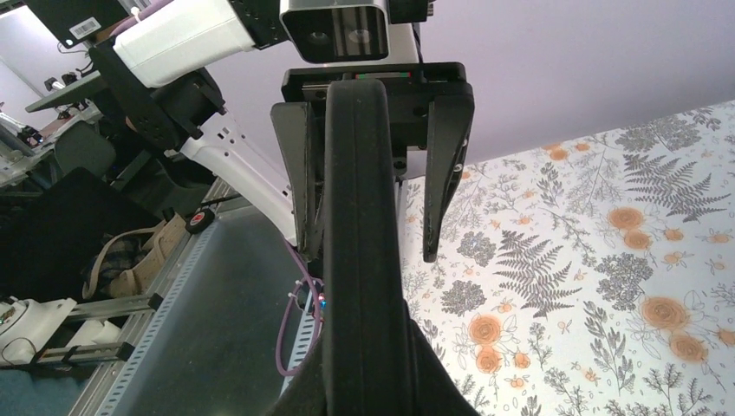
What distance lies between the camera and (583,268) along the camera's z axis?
0.485m

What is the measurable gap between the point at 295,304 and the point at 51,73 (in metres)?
3.952

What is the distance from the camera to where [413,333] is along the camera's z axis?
8.2 centimetres

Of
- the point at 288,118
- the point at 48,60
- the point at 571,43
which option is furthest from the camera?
the point at 48,60

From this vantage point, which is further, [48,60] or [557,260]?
[48,60]

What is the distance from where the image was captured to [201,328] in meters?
0.694

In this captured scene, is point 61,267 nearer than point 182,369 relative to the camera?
No

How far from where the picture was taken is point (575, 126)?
2.304 ft

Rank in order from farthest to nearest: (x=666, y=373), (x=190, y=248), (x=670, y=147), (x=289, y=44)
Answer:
(x=190, y=248)
(x=289, y=44)
(x=670, y=147)
(x=666, y=373)

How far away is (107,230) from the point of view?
4.247ft

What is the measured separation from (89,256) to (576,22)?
1.490 meters

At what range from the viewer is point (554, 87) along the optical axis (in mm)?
656

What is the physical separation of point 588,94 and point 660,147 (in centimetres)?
15.2

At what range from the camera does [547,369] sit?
0.418 meters

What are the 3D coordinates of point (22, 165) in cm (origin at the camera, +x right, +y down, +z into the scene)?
(-243.5, -32.5, 258.6)

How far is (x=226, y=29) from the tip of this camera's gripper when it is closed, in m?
0.297

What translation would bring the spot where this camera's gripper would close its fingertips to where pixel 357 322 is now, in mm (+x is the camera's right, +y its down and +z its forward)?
(-4, -18, -43)

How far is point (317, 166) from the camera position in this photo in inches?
7.65

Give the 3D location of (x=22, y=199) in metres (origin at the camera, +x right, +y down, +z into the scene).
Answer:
(-2.395, -0.081, 2.549)

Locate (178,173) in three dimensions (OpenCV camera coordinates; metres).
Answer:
(-0.837, -0.166, 1.629)

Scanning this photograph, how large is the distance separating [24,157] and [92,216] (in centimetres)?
215.0

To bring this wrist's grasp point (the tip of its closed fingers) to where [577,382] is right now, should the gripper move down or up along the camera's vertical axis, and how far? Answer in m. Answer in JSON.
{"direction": "down", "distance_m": 0.150}

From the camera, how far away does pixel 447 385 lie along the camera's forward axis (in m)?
0.062

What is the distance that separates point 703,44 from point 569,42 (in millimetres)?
200

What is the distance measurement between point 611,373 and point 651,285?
0.123 m

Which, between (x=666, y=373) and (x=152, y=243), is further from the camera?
(x=152, y=243)

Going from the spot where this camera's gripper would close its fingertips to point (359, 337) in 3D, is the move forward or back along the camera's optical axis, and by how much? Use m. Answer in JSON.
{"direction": "back", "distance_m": 0.044}
